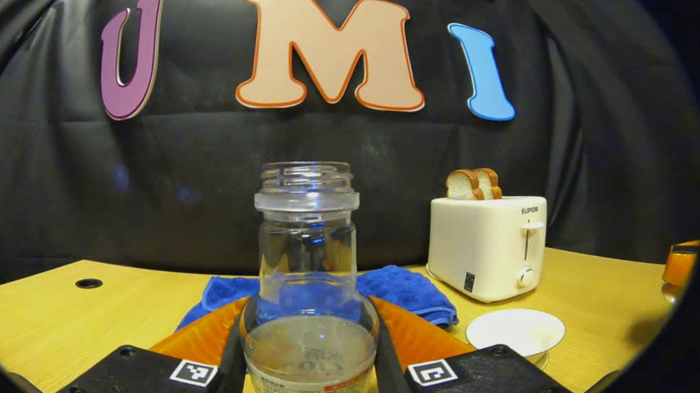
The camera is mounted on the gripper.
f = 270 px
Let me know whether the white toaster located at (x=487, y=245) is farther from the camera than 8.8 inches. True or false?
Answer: true
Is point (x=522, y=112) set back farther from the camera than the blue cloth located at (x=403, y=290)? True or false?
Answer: true
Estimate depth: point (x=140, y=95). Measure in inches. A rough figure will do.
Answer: around 12 inches
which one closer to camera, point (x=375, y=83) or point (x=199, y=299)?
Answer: point (x=199, y=299)
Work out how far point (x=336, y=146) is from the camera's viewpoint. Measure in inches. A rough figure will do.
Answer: around 17 inches
